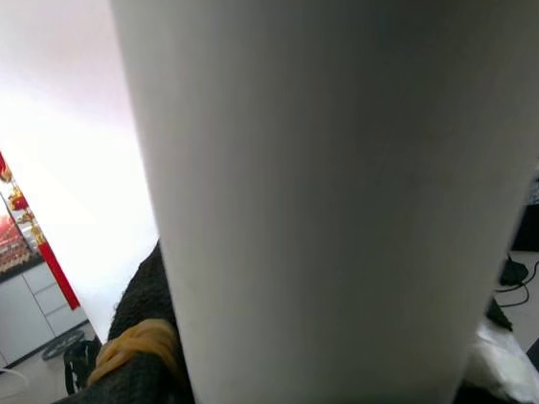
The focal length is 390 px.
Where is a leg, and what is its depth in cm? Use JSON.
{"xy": [329, 179], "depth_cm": 4.9}
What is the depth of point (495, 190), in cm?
5.0
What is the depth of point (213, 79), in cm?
4.5
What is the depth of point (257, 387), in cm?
6.5
